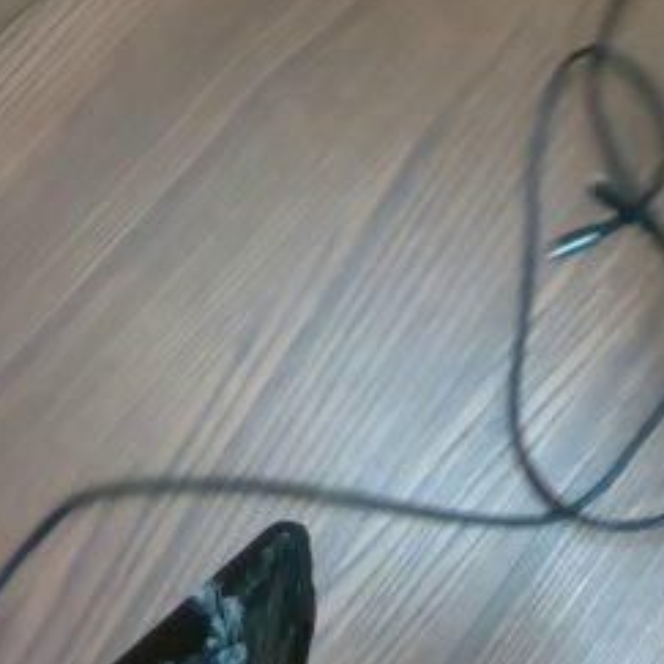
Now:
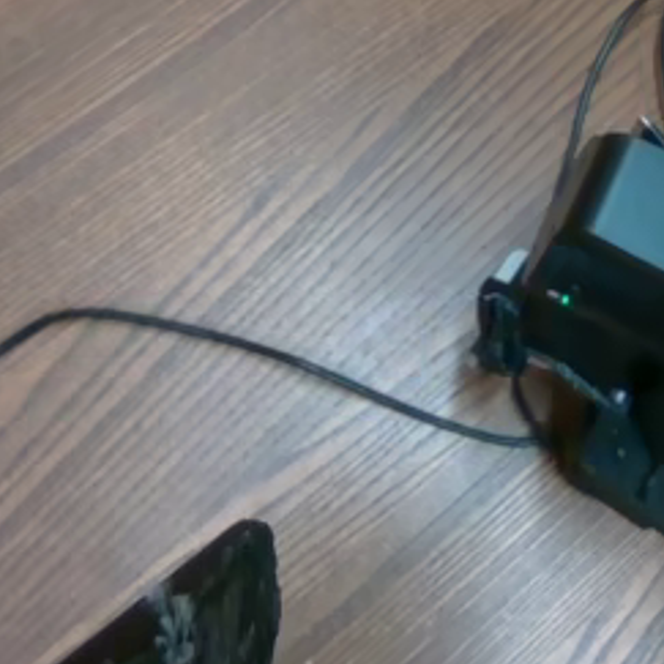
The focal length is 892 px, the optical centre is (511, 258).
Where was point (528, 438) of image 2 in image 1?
[551, 514]
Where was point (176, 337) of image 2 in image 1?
[192, 495]
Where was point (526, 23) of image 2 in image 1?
[461, 114]
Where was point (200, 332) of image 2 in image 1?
[214, 484]
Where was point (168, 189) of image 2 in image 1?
[156, 354]
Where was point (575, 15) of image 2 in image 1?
[505, 95]
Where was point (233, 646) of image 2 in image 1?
on the gripper
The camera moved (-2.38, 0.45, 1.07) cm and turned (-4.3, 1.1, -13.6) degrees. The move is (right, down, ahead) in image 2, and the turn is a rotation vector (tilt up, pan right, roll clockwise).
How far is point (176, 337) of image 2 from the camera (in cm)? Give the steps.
Same point in image 1: (192, 495)
Lens distortion: small
Corrected for the turn = (192, 495) rotated by (4.3, -1.1, 13.6) degrees = (138, 344)
Shift in x = 138 - 176 = -38 px
Pixels from centre = 138 - 511 = -373 px
Depth = (focal length * move right - pixels from centre * move ahead) / shift = (892 * (-2.38) - (-373) * 1.07) / (-38) = (-2122.96 - (-399.11)) / (-38) = -1723.85 / (-38) = 45.4 cm
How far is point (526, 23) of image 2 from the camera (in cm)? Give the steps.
Same point in image 1: (461, 114)
Lens distortion: small
Corrected for the turn = (461, 114) rotated by (4.3, -1.1, 13.6) degrees = (487, 35)
Shift in x = 487 - 526 = -39 px
Pixels from centre = 487 - 511 = -24 px
Depth = (focal length * move right - pixels from centre * move ahead) / shift = (892 * (-2.38) - (-24) * 1.07) / (-39) = (-2122.96 - (-25.68)) / (-39) = -2097.28 / (-39) = 53.8 cm
